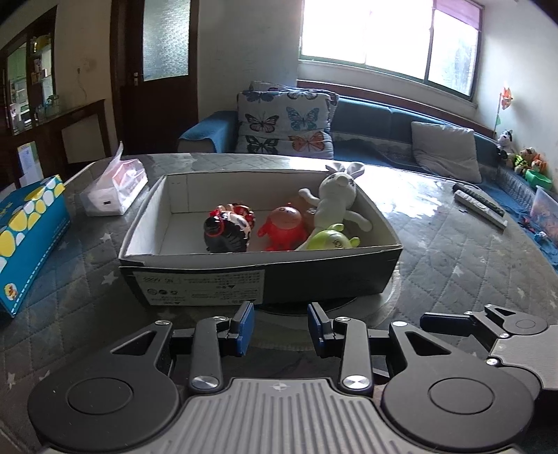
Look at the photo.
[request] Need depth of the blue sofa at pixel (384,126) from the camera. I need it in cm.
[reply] The camera is 168.0 centimetres from the blue sofa at pixel (384,126).
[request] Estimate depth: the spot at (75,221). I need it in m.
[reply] 0.358 metres, roughly.
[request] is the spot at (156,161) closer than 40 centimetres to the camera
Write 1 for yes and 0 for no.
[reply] 0
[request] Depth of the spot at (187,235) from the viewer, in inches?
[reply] 13.4 inches, roughly.
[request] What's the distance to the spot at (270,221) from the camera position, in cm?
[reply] Around 31.4 centimetres.
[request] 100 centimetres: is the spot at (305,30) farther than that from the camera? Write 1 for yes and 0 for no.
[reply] 1
